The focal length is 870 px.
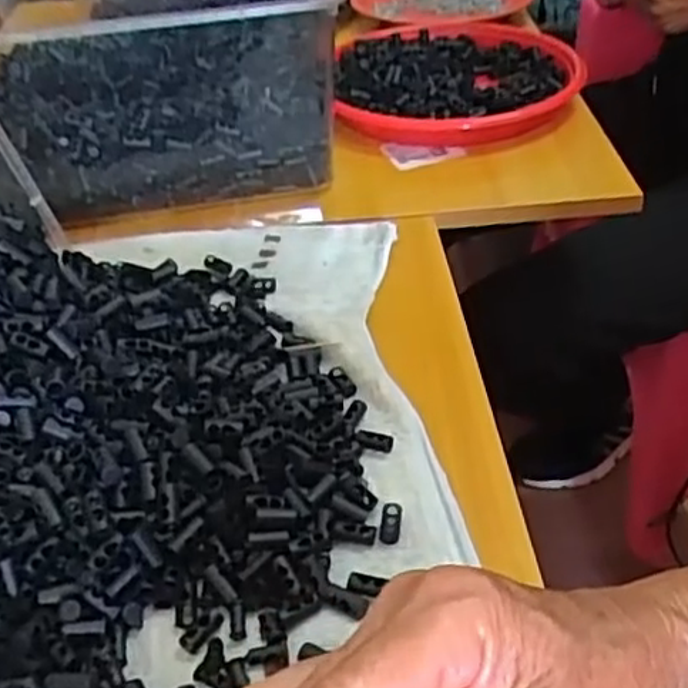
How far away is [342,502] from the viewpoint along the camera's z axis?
402 mm

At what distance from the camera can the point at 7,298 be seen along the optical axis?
45.2 centimetres

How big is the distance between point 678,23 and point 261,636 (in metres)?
0.657

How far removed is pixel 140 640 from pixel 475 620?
19.4cm

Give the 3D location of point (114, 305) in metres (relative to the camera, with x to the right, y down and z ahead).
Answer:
(-0.123, -0.021, 0.485)

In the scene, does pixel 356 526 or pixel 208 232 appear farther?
pixel 208 232

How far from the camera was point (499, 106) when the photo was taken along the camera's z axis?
70.0 cm

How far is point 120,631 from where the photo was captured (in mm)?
364

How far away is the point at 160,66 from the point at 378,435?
1.540 ft

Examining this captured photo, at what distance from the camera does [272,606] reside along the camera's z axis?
1.216 ft

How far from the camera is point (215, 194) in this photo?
641 millimetres

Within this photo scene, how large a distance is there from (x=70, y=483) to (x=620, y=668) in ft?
0.822

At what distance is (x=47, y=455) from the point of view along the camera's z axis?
403 mm

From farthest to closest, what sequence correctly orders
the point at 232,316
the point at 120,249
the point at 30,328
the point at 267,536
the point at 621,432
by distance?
the point at 621,432 → the point at 120,249 → the point at 232,316 → the point at 30,328 → the point at 267,536

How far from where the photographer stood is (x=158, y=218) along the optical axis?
24.92 inches

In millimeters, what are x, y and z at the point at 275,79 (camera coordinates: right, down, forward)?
(-48, -192, 640)

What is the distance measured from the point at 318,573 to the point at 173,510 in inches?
2.63

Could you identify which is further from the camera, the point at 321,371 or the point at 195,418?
the point at 321,371

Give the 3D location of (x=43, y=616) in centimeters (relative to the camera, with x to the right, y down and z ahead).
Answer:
(-11.8, 10.8, 35.7)

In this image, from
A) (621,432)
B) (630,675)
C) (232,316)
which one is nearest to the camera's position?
(630,675)

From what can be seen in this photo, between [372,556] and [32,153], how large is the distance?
1.304ft

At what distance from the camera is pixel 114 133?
609 mm

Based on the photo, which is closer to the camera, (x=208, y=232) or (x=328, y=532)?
(x=328, y=532)
